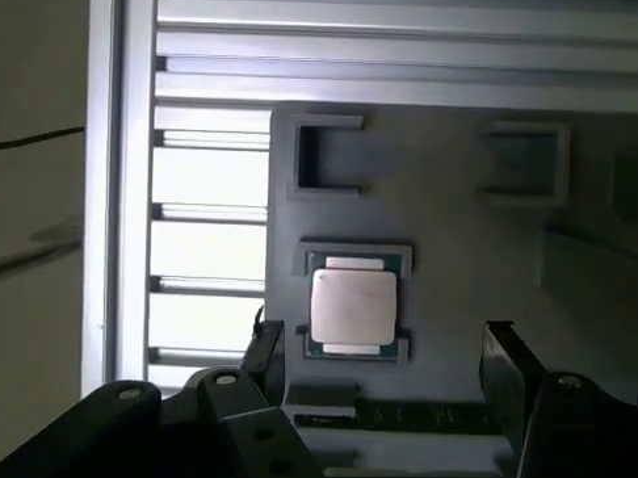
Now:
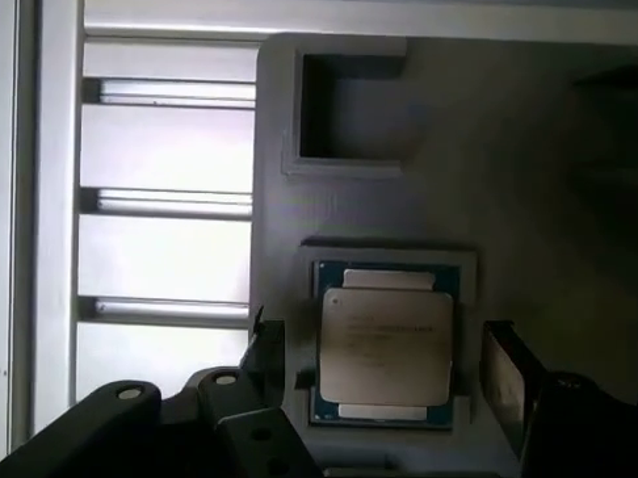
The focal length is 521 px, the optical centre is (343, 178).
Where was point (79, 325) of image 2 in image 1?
[150, 294]
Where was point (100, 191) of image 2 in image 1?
[163, 205]
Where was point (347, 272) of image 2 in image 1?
[328, 259]
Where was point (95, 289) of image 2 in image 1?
[161, 271]
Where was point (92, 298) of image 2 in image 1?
[158, 277]
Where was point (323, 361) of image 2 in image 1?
[313, 316]
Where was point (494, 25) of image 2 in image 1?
[426, 96]
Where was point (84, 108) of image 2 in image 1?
[155, 150]
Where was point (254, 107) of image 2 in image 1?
[268, 149]
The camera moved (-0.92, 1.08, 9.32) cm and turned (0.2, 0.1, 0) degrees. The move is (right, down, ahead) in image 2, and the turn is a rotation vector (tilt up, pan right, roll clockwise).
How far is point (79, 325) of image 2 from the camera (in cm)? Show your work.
In image 1: (150, 294)
Lens distortion: small
Without the rotation = (150, 294) rotated by (-0.2, -0.1, 0) degrees = (149, 296)
Disparity in x = 149 - 79 = 70 px
Pixels from centre = 149 - 343 = -194 px
Depth = (focal length · move right - pixels from centre · move ahead) / disparity = (521 · (-0.92) - (-194) · 9.32) / 70 = (-479.32 - (-1808.08)) / 70 = 1328.76 / 70 = 19.0 cm
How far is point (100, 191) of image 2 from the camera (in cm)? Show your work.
In image 1: (163, 205)
Lens distortion: small
Without the rotation = (163, 205) rotated by (-0.2, -0.1, 0) degrees = (162, 207)
Disparity in x = 162 - 100 = 62 px
Pixels from centre = 162 - 343 = -181 px
Depth = (focal length · move right - pixels from centre · move ahead) / disparity = (521 · (-0.92) - (-181) · 9.32) / 62 = (-479.32 - (-1686.92)) / 62 = 1207.6 / 62 = 19.5 cm
